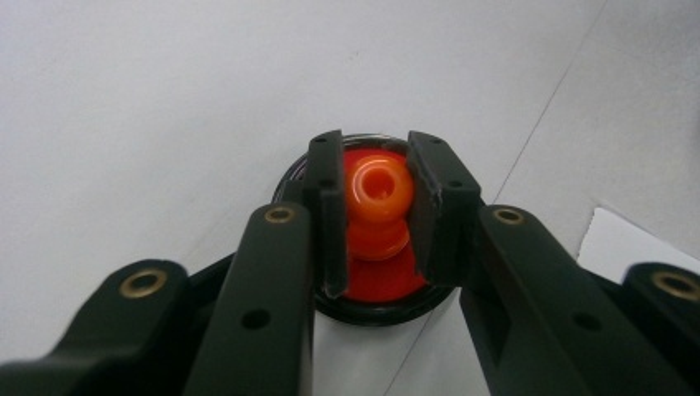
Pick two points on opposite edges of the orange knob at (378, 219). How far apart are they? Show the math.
Real span ≈ 3.0 cm
Opposite edges: (378, 155), (378, 259)
Span in the image = 259 − 155 = 104 px
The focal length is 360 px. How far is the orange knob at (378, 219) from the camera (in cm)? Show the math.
Depth = focal length × real span / span in the image = 360 × 3.0 / 104 = 10.4 cm
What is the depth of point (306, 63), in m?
0.164
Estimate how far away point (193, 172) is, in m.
0.137
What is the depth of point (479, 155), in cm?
14.5
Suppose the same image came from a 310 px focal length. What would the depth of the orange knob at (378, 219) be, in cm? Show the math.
Depth = focal length × real span / span in the image = 310 × 3.0 / 104 = 8.9 cm
